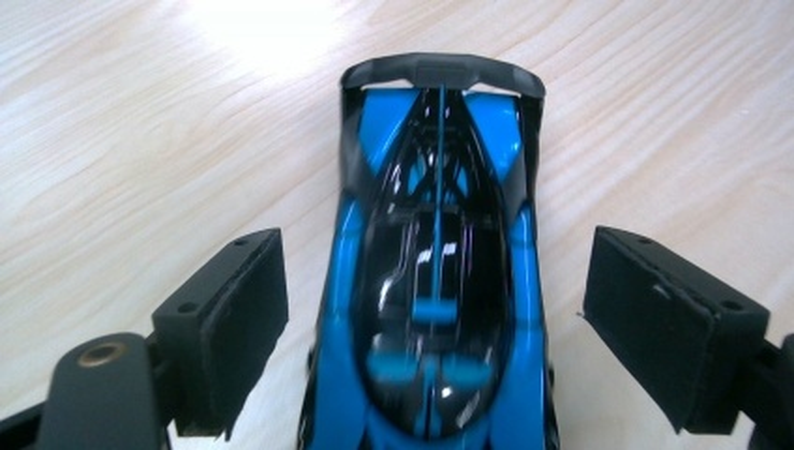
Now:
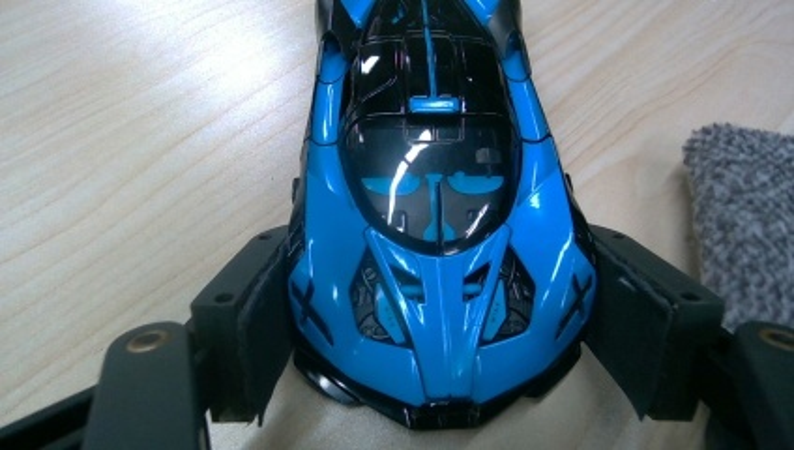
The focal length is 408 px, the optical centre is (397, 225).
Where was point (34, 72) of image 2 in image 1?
[83, 157]
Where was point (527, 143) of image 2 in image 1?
[518, 328]
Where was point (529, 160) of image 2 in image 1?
[516, 350]
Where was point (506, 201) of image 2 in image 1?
[490, 393]
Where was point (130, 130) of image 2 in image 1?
[167, 231]
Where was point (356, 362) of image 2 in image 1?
out of view
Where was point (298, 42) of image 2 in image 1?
[322, 138]
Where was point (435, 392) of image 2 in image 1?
out of view
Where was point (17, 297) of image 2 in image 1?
hidden
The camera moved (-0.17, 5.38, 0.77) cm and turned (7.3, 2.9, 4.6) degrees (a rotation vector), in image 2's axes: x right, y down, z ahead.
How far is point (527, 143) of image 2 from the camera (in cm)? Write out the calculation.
In image 1: (518, 328)
Lens distortion: small
Without the rotation = (518, 328) rotated by (-7.3, -2.9, -4.6) degrees = (510, 374)
Shift in y = 374 − 143 = 231 px
Pixels from centre = 374 − 225 = 149 px
Depth = (focal length × move down − pixels from centre × move ahead) / shift = (408 × 5.38 − 149 × 0.77) / 231 = (2195.04 − 114.73) / 231 = 2080.31 / 231 = 9.0 cm
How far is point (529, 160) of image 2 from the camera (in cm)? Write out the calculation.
In image 1: (516, 350)
Lens distortion: small
Without the rotation = (516, 350) rotated by (-7.3, -2.9, -4.6) degrees = (511, 397)
Shift in y = 397 − 160 = 237 px
Pixels from centre = 397 − 225 = 172 px
Depth = (focal length × move down − pixels from centre × move ahead) / shift = (408 × 5.38 − 172 × 0.77) / 237 = (2195.04 − 132.44) / 237 = 2062.6 / 237 = 8.7 cm
